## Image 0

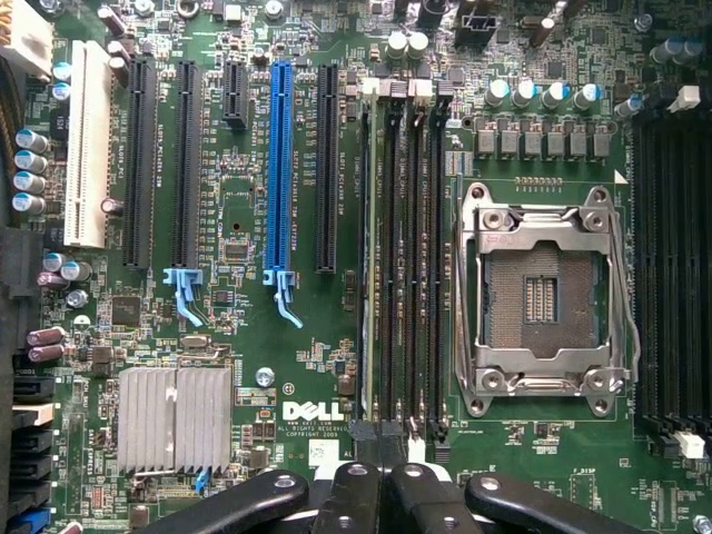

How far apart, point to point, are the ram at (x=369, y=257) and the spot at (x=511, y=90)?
102 mm

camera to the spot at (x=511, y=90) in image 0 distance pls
201 mm

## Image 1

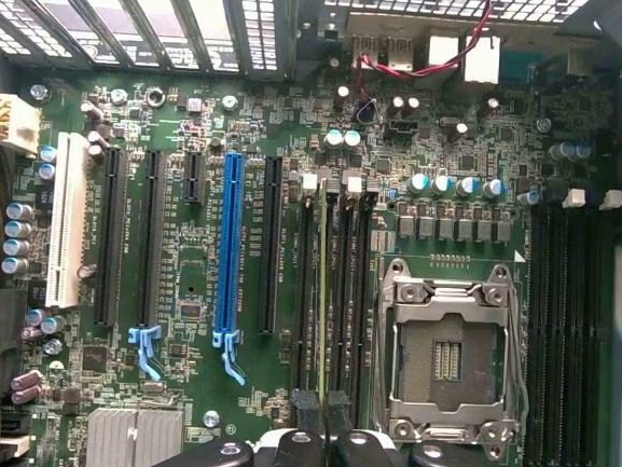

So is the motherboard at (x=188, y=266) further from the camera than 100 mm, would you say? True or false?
true

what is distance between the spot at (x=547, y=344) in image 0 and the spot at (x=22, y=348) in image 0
224 mm

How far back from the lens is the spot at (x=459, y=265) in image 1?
229 mm

